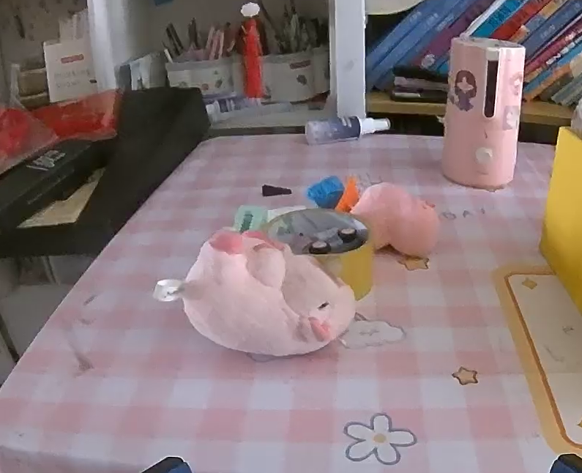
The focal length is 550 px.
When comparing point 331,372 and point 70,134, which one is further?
point 70,134

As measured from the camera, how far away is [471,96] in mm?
560

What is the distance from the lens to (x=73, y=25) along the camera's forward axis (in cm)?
90.7

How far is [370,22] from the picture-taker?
2.688ft

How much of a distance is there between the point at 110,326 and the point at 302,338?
16.8 centimetres

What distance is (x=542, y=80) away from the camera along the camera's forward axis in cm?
79.3

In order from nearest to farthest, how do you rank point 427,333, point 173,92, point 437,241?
1. point 427,333
2. point 437,241
3. point 173,92

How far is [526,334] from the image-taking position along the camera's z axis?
36.2 centimetres

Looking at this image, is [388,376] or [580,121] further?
[580,121]

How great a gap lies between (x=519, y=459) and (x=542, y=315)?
0.479 feet

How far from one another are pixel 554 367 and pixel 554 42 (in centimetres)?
63.7

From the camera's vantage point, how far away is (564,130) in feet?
1.327

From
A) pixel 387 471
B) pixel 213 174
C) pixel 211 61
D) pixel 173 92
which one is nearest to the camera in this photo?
pixel 387 471

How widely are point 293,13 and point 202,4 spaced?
0.201 m

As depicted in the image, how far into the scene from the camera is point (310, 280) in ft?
1.112

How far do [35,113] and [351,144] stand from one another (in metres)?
0.508

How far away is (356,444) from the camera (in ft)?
0.950

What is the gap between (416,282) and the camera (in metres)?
0.434

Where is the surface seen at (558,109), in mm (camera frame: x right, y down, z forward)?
(417, -218, 788)

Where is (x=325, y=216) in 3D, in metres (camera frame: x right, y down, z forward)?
(0.028, -0.017, 0.458)

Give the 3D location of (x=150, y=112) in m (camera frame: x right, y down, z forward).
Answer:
(-0.206, -0.184, 0.769)

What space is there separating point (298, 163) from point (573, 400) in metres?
0.470

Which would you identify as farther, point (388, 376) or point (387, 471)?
point (388, 376)
